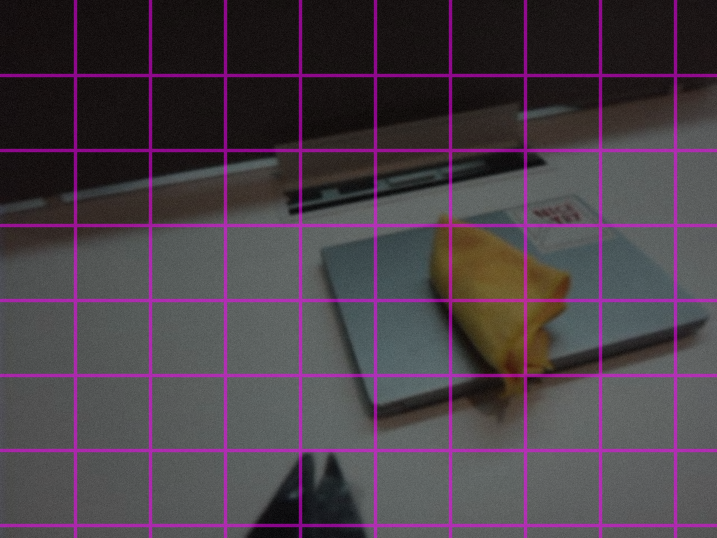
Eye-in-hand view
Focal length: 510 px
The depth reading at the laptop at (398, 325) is 48cm.
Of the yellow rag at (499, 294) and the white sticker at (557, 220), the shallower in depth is the yellow rag.
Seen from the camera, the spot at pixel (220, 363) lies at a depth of 48cm.
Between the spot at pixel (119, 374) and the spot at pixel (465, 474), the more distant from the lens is the spot at pixel (119, 374).
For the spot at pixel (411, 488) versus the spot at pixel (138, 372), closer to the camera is the spot at pixel (411, 488).
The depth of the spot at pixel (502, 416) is 42cm.
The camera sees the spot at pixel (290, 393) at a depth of 45cm.
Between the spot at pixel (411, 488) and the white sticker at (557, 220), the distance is 36cm.
